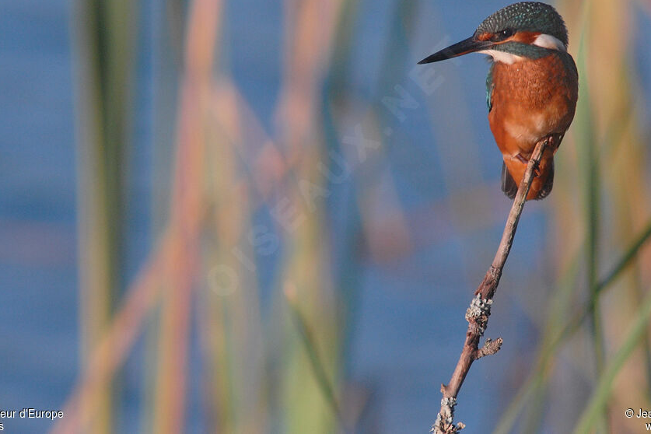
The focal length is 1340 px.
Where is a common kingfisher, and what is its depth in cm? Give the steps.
Location: (525, 87)
Edge pixels: (516, 2), (536, 198)
Apparent span = √((536 - 516)² + (198 - 2)²) = 197 px
Physical span ≈ 10.3 cm
Distance from the camera = focal length · physical span / apparent span = 1340 · 10.3 / 197 = 70.1 cm
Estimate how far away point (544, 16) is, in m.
0.690
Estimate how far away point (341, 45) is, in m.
0.962
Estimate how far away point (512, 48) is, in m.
0.707
